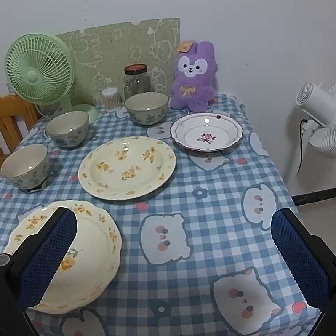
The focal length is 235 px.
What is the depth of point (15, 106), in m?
0.757
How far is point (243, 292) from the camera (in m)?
0.269
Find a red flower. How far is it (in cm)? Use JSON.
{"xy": [206, 133], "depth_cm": 60.5}
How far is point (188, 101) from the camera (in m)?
0.702
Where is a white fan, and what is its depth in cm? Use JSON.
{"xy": [335, 117], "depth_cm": 64.4}
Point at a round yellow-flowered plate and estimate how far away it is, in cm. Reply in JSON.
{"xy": [127, 167], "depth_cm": 50.8}
